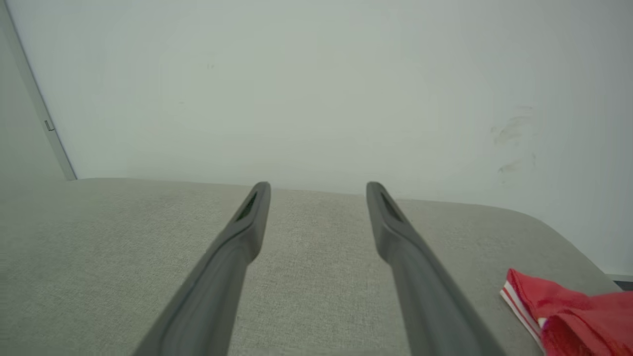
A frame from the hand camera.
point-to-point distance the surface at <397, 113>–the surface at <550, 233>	0.363 m.
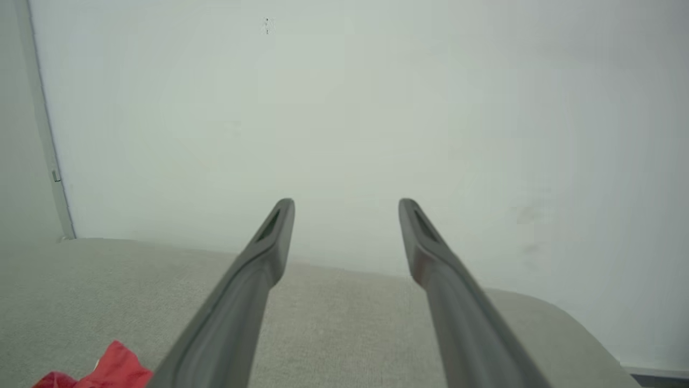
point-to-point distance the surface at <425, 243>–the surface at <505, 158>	0.606 m.
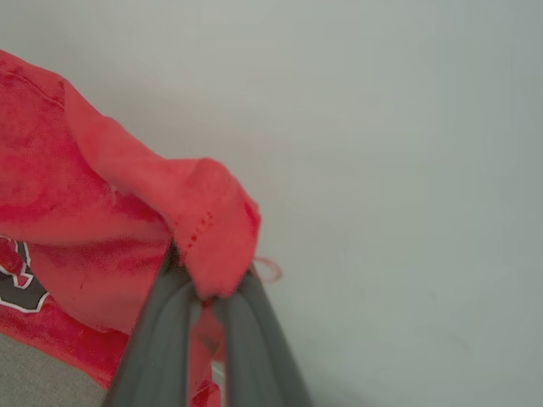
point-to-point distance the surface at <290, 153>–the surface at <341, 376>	0.286 m.
